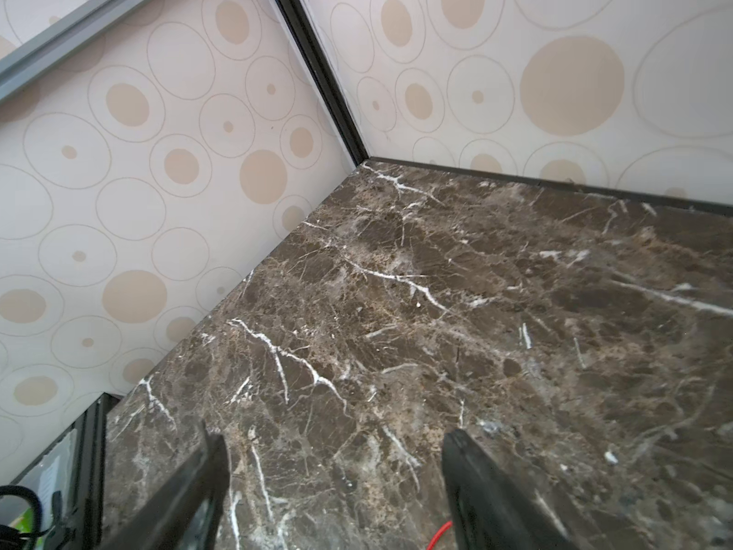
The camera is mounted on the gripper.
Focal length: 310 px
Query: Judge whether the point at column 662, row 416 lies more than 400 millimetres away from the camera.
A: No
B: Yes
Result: A
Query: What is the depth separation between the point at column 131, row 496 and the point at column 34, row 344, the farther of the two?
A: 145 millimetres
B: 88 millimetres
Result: B
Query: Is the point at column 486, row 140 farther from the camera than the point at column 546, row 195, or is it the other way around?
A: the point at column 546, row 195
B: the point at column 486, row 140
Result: B
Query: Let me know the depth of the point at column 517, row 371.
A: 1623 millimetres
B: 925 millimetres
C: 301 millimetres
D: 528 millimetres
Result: C
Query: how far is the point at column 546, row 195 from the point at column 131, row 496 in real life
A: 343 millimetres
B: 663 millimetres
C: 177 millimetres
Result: B
